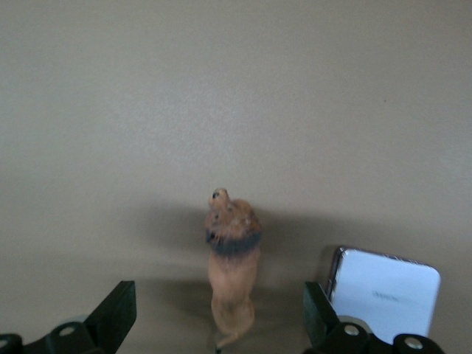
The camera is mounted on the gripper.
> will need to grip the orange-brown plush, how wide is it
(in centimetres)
My estimate is 2.9 cm.
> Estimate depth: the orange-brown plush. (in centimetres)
14.5 cm.
